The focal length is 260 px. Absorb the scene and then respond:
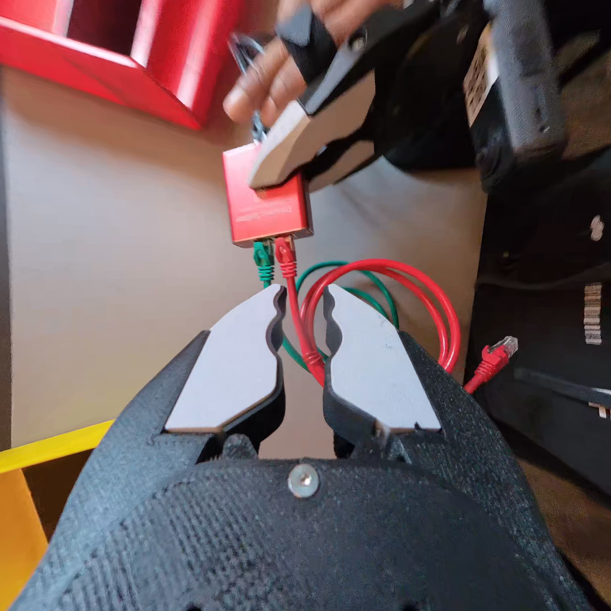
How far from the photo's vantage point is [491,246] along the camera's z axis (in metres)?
0.287

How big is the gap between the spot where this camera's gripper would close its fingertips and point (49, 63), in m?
0.339

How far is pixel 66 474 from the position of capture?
0.913 ft

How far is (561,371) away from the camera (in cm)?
22.2

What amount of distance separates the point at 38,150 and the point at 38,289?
6.42 inches

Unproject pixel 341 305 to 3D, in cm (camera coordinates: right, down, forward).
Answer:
(1.6, 0.0, 10.9)

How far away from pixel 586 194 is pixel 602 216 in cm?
2.9

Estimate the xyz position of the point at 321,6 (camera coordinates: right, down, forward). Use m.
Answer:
(0.008, -0.156, 0.134)

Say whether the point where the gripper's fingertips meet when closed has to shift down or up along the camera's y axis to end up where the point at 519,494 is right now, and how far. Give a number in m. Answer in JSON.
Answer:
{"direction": "down", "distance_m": 0.047}

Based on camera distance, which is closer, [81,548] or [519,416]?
[81,548]

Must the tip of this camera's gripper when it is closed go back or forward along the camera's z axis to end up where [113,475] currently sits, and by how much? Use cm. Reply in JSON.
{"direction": "back", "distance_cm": 9.1}

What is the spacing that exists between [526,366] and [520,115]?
221mm

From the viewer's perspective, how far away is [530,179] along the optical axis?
0.140 meters

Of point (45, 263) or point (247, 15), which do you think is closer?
point (247, 15)

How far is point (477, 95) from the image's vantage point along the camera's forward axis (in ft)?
0.501

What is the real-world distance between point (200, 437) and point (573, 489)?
5.450ft

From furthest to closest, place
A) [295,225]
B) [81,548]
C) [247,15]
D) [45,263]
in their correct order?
[45,263] → [247,15] → [295,225] → [81,548]

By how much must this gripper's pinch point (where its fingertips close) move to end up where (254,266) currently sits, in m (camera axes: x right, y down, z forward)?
(-0.060, -0.037, 0.160)

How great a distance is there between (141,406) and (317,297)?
0.448ft

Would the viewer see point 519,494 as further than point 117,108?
No

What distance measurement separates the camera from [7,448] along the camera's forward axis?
1.081ft

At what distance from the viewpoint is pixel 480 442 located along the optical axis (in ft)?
0.198

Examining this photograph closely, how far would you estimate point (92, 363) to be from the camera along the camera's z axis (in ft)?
1.048

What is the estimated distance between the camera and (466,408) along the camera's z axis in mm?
68

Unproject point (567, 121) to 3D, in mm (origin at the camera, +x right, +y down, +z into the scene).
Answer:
(125, -88, 123)

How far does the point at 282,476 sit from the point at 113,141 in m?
0.398

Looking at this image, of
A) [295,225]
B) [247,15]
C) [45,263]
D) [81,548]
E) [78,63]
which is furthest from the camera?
[45,263]
